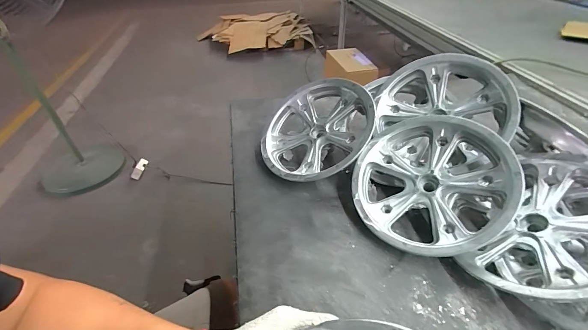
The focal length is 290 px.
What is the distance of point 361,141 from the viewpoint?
46.8 centimetres

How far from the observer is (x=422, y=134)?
0.480m

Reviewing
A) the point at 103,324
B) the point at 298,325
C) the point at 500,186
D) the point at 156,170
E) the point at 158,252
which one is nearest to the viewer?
the point at 298,325

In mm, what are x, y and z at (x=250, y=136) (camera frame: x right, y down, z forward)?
(-96, -62, 645)

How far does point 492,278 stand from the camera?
34.2cm

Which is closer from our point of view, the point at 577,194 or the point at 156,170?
the point at 577,194

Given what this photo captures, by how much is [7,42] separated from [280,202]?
151.4cm

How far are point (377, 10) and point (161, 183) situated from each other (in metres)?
1.681

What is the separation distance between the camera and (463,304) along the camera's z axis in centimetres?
35.6

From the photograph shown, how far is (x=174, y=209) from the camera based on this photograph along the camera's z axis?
1.497 meters

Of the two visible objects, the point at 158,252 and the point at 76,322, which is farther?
the point at 158,252

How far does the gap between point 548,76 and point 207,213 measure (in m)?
1.402

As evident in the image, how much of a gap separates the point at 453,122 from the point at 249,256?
1.176 feet

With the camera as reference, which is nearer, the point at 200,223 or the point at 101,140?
the point at 200,223

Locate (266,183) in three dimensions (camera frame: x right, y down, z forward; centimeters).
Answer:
(-4.9, 3.2, 52.2)

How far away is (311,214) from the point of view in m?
0.463

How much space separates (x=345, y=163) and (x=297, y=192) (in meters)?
0.100

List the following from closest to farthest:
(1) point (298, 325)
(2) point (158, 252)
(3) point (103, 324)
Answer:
1. (1) point (298, 325)
2. (3) point (103, 324)
3. (2) point (158, 252)

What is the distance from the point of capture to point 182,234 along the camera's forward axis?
4.634 feet

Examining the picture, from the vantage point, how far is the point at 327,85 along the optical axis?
1.870 ft

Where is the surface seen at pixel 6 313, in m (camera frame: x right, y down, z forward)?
(-0.265, 0.137, 0.271)

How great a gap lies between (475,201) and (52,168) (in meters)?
2.001

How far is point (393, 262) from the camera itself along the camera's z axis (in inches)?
15.69
